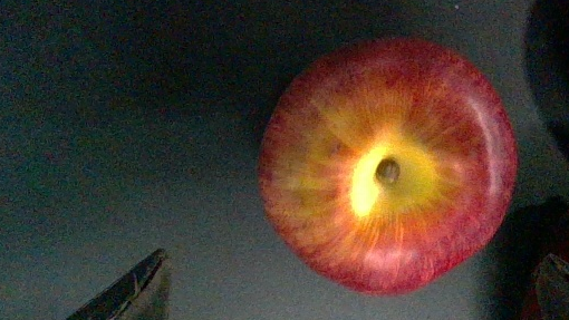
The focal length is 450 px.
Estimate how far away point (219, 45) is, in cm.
17.6
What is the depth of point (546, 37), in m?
0.19
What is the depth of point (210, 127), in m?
0.18
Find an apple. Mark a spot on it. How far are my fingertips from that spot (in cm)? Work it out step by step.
Where the fingertips would meet: pixel (351, 269), depth: about 10.0 cm
Apple: pixel (387, 166), depth: about 12.0 cm
Forward = object depth - fingertip depth = 12.0 - 10.0 = 2.0 cm
Right of the fingertips: about 1.1 cm
Down from the fingertips: about -2.3 cm
Total distance = sqrt(forward^2 + right^2 + down^2) = sqrt(2.0^2 + 1.1^2 + (-2.3)^2) = 3.2 cm
